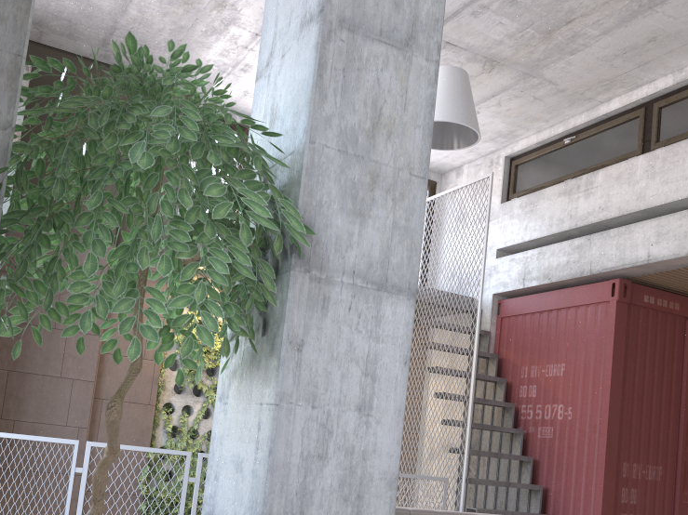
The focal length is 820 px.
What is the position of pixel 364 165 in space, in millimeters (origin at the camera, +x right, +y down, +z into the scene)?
(58, -260, 2385)

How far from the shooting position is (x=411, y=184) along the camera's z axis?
2.45 meters

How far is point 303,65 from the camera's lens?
8.02 feet

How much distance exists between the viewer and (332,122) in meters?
2.36

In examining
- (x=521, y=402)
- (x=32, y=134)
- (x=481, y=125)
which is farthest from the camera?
(x=481, y=125)

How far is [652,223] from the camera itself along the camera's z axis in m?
8.00

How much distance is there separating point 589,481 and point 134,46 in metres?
7.08

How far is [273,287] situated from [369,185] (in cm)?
43

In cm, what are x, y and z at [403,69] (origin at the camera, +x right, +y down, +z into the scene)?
(17, -55, 250)

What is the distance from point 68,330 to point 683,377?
7.68 m

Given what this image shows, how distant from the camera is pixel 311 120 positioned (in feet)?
7.64

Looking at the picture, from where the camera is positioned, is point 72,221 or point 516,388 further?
point 516,388

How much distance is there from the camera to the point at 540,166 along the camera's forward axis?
32.4 ft

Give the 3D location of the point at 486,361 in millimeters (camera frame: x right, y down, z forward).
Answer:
(1709, 1247, 9750)

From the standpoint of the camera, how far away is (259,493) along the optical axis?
212 cm

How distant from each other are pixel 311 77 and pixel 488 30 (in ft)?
19.2

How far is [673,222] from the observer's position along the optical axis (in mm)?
7769

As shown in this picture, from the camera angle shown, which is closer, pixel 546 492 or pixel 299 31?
pixel 299 31

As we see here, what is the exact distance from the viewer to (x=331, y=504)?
7.09 feet

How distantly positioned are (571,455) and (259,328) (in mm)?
6802

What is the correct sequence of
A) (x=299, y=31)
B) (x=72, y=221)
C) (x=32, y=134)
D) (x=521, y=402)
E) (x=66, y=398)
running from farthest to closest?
1. (x=521, y=402)
2. (x=66, y=398)
3. (x=299, y=31)
4. (x=32, y=134)
5. (x=72, y=221)

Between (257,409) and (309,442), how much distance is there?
0.19 metres

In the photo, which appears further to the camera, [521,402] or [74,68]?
[521,402]
